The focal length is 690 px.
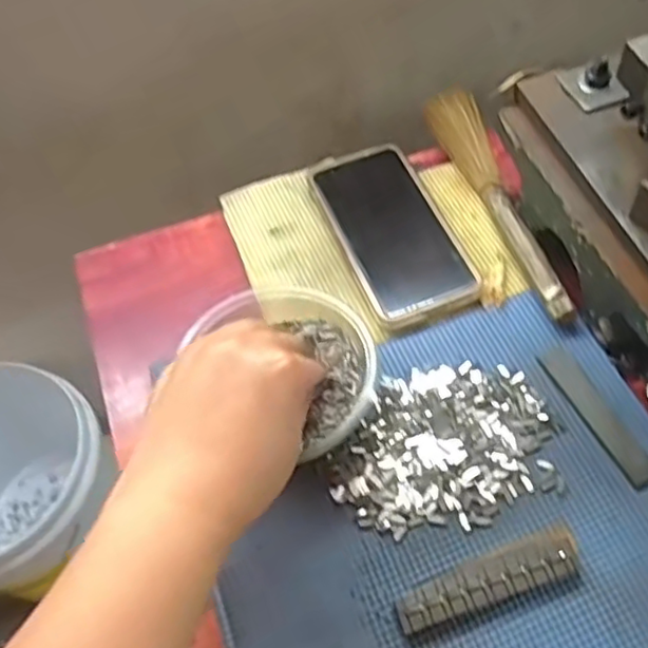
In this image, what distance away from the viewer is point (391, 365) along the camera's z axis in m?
0.440

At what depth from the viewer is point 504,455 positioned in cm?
39.3

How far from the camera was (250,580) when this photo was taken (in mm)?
374

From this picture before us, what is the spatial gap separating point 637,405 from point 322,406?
0.639 feet

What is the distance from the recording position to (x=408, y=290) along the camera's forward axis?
460 mm

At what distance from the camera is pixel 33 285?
0.858 meters

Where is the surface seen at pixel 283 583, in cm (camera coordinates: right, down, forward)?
(-2.1, 14.1, 37.2)

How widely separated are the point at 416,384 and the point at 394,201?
0.151 metres

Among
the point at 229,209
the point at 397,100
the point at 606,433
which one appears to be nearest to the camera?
the point at 606,433

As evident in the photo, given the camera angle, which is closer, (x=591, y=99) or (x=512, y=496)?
(x=512, y=496)

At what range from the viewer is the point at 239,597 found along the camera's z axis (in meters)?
0.370

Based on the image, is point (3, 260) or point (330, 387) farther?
point (3, 260)

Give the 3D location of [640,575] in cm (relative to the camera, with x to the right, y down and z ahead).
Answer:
(17.3, 13.8, 35.5)

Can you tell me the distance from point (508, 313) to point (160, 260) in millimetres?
256

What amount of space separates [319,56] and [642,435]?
0.449 m

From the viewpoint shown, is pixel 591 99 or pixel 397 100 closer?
pixel 591 99

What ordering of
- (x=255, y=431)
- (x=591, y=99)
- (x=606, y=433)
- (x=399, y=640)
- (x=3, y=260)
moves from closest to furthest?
(x=255, y=431), (x=399, y=640), (x=606, y=433), (x=591, y=99), (x=3, y=260)

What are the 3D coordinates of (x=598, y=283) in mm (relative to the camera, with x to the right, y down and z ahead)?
(169, -25, 408)

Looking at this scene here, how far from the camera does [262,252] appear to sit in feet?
1.662

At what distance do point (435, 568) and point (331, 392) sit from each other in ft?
0.380

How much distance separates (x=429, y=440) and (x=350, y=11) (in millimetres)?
404

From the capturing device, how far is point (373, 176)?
1.713ft

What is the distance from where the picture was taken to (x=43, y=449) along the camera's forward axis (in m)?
1.128
